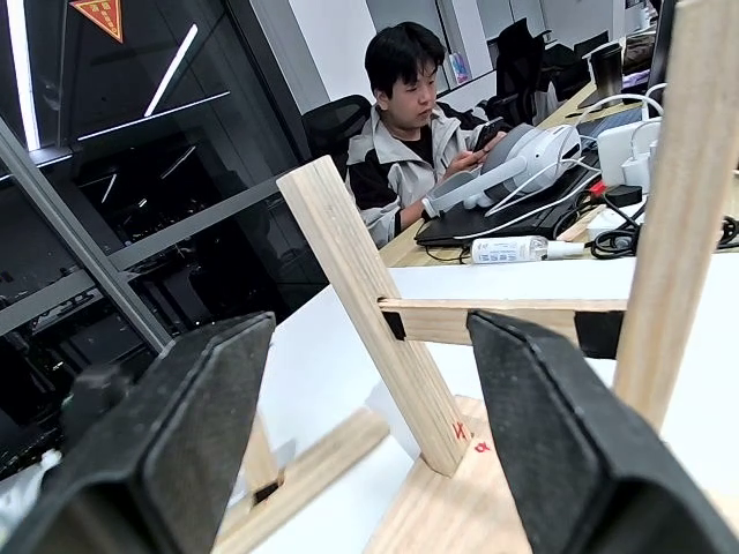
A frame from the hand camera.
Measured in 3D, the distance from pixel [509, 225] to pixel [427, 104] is 0.62 m.
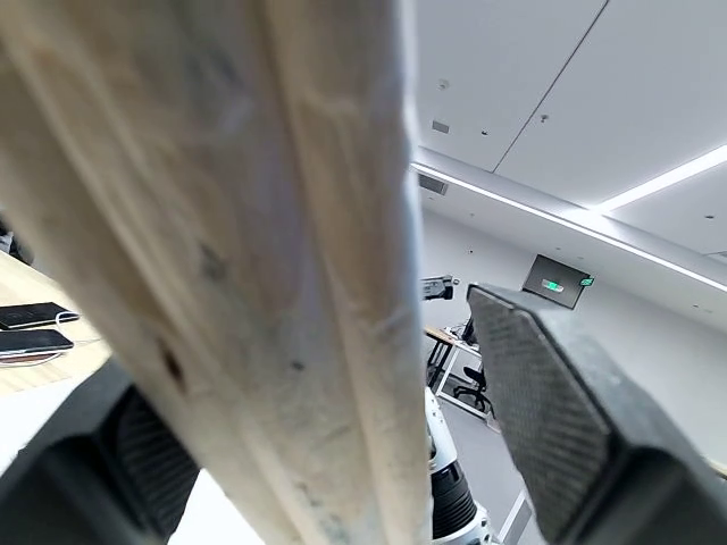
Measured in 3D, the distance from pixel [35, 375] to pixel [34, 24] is 0.74 m.
